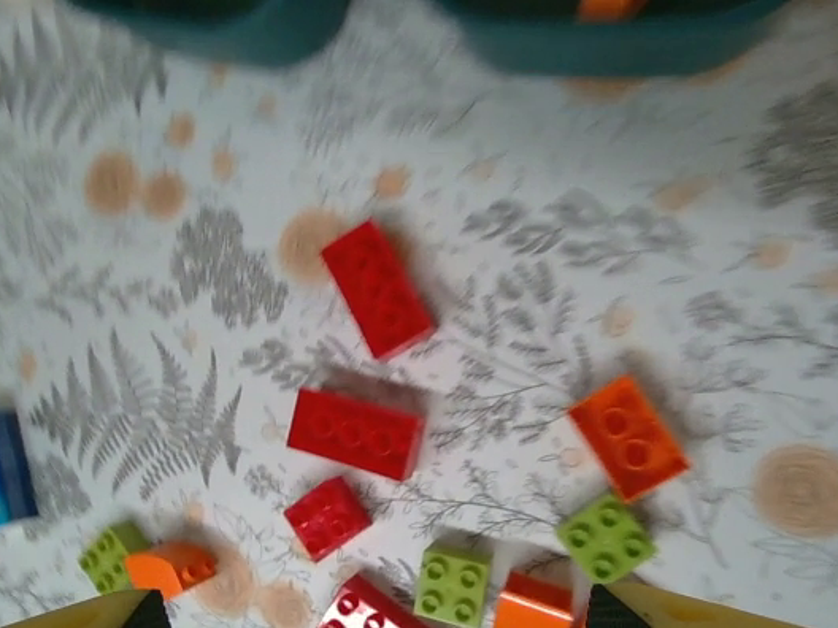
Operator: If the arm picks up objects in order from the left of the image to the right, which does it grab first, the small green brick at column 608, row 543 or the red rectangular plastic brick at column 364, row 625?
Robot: the red rectangular plastic brick
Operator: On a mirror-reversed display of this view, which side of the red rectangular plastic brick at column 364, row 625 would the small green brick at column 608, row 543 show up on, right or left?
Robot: left
